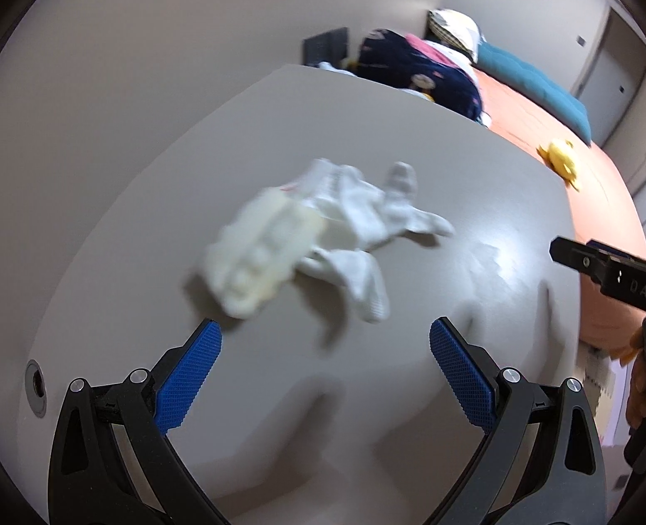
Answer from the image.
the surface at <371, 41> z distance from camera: 40.3 centimeters
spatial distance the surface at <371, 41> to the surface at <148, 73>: 47.8 centimeters
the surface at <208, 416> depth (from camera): 13.4 centimeters
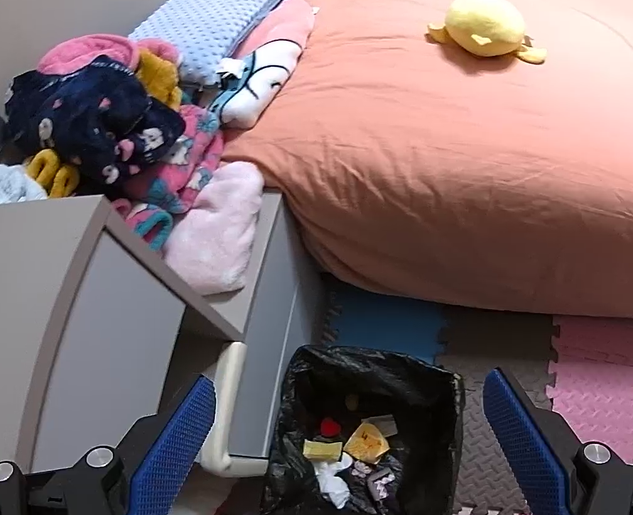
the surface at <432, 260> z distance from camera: 72.2 centimeters
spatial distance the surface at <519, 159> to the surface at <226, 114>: 51.5 centimeters
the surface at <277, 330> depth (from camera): 68.7 centimeters
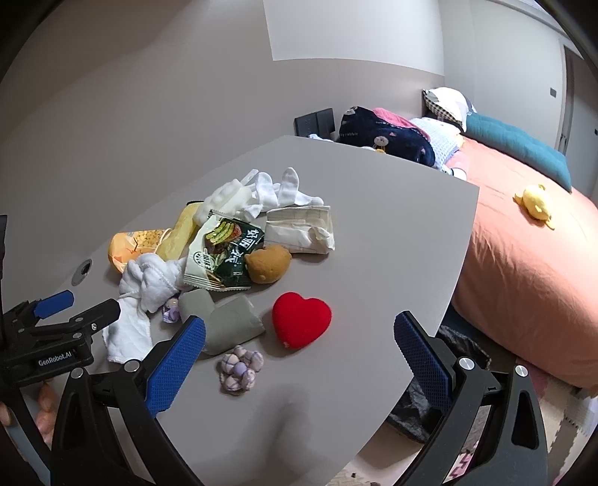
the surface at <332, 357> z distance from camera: 16.7 centimeters
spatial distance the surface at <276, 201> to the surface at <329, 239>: 10.7 centimeters
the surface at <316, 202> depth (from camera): 29.3 centimeters
